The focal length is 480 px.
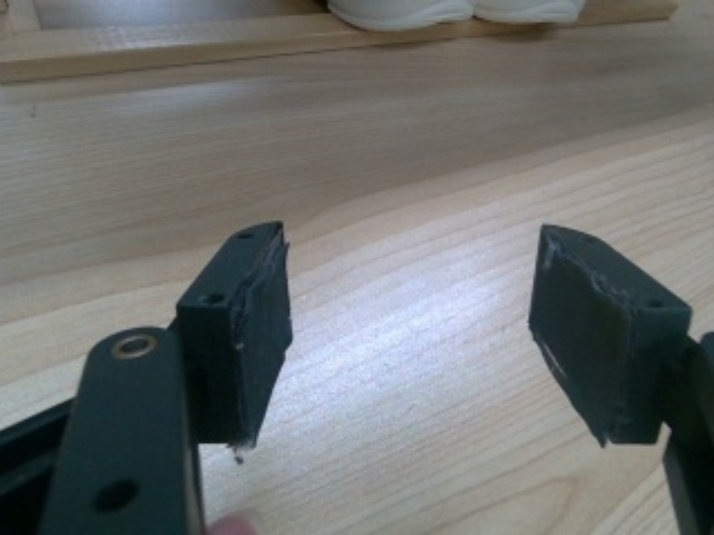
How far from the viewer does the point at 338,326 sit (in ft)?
0.541

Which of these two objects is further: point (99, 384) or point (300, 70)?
point (300, 70)

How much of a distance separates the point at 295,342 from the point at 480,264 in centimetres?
8.2

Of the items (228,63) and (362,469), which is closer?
(362,469)

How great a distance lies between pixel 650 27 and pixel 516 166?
24.6cm

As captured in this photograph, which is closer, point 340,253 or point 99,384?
point 99,384

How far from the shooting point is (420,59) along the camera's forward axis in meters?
0.272

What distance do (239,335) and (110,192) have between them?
0.423 ft

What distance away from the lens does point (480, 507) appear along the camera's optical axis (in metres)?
0.140

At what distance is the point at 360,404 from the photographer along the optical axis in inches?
5.94

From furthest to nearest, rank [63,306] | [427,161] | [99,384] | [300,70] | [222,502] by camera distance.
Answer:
1. [300,70]
2. [427,161]
3. [63,306]
4. [222,502]
5. [99,384]

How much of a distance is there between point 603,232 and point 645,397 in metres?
0.160

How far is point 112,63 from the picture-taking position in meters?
0.213

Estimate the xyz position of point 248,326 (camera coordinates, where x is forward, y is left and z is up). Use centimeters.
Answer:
(8.1, 1.8, -1.0)

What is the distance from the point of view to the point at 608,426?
0.081 m

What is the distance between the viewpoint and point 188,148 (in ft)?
0.651

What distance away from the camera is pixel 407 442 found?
0.147 m

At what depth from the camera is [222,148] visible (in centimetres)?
20.2

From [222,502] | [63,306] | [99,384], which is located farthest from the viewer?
[63,306]

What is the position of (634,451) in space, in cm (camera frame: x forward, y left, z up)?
(15.8, -9.4, -6.2)

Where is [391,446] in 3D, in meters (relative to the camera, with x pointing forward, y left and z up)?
(0.145, -0.011, -0.054)

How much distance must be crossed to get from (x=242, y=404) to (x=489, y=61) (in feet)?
0.891

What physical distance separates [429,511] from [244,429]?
0.080 metres
